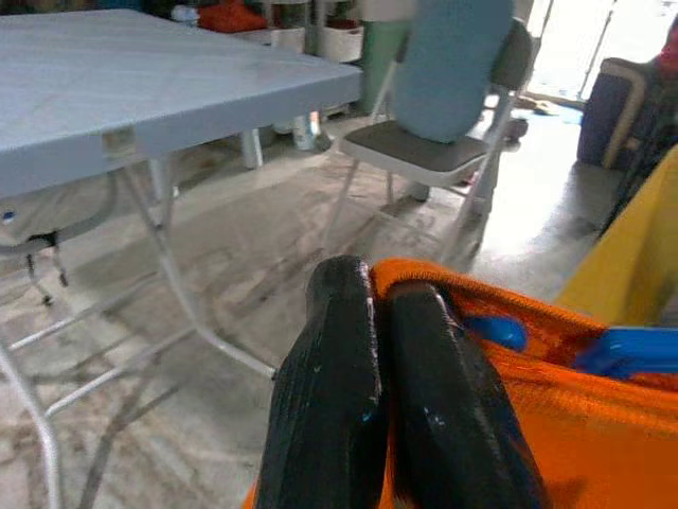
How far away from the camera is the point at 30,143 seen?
14.99 inches

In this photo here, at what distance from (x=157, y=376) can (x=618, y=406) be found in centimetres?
110.1

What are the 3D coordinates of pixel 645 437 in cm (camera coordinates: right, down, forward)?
(6.8, 4.1, 9.4)

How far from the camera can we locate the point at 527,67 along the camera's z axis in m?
1.205

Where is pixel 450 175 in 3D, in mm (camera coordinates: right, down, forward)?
(293, -205, 1142)

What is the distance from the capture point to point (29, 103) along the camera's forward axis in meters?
0.465

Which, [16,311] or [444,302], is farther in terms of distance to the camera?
[16,311]

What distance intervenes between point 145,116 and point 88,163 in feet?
0.256

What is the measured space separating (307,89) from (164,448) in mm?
777

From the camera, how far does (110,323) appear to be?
1.147 metres

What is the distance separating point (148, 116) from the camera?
453 millimetres

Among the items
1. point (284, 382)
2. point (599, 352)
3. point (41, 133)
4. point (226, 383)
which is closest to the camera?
point (284, 382)

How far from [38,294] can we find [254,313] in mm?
626

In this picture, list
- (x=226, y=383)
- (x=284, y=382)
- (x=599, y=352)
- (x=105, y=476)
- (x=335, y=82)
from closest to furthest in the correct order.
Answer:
1. (x=284, y=382)
2. (x=599, y=352)
3. (x=335, y=82)
4. (x=105, y=476)
5. (x=226, y=383)

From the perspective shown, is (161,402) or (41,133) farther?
(161,402)

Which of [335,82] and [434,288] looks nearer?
[434,288]

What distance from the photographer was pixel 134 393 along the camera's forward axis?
0.993m

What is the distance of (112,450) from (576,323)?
103.3cm

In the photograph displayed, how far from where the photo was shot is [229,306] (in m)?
1.235

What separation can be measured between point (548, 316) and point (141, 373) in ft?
3.671

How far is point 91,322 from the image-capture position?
1.146m

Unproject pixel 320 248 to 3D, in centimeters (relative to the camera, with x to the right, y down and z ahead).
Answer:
(-7.2, -1.3, 149.6)

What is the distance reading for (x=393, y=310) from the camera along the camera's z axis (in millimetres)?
78
